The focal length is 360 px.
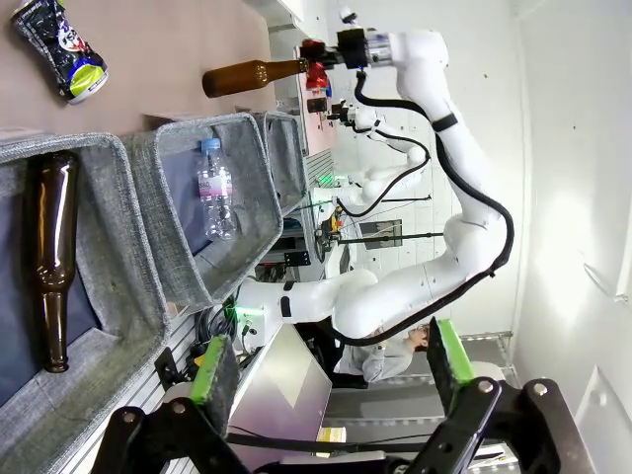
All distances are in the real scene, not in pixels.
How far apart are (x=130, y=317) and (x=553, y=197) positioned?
126.78 inches

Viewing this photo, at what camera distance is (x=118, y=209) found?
31.3 cm

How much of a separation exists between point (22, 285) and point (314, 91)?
1.985 m

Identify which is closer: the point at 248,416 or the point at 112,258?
the point at 112,258

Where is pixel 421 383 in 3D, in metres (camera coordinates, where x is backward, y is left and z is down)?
(-3.445, -1.098, 1.477)

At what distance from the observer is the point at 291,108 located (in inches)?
76.35

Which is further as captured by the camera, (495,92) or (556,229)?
(495,92)

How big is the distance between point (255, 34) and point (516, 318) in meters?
3.943

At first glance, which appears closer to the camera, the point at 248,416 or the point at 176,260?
the point at 176,260

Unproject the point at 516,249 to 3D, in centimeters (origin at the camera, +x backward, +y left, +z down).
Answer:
(-335.7, -210.9, 6.8)

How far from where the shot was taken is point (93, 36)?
0.315m

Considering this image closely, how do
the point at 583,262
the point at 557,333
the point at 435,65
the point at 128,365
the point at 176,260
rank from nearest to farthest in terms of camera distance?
the point at 128,365 → the point at 176,260 → the point at 435,65 → the point at 583,262 → the point at 557,333

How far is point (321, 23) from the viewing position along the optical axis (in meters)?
2.198

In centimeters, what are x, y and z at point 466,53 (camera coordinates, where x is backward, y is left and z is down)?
(-283.2, -141.3, -178.0)

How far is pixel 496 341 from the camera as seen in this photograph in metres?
3.817

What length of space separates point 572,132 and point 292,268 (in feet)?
7.610

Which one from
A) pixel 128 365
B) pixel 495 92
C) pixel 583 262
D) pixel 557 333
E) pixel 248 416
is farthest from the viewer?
pixel 495 92

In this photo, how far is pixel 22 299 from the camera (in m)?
0.240

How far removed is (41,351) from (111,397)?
85mm

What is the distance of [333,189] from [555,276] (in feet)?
7.067

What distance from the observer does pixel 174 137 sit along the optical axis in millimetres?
482

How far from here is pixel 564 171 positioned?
7.740 ft

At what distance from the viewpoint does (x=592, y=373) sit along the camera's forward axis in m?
1.953
